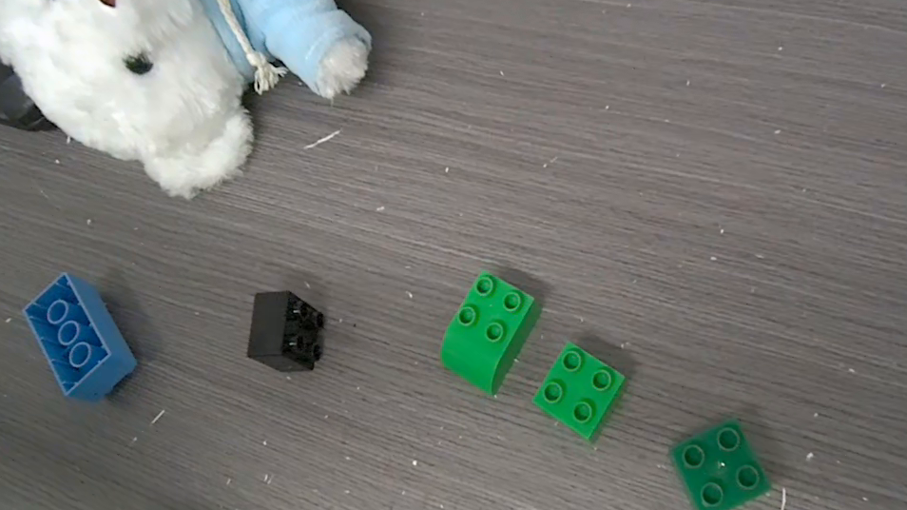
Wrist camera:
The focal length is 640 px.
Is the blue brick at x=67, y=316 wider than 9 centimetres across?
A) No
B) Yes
A)
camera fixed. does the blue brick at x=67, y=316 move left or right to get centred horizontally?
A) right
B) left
A)
